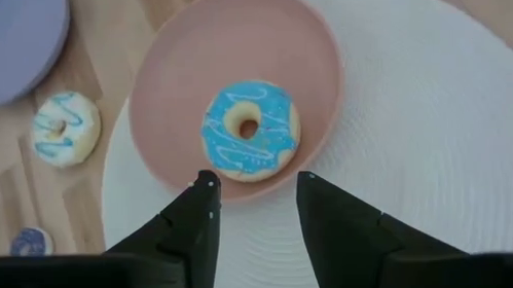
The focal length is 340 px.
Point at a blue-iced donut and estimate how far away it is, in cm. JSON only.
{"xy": [248, 159], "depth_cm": 25.4}
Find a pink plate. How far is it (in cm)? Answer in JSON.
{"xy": [248, 35], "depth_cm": 31.4}
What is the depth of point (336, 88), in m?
0.25
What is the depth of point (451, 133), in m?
0.24
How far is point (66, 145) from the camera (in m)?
0.34
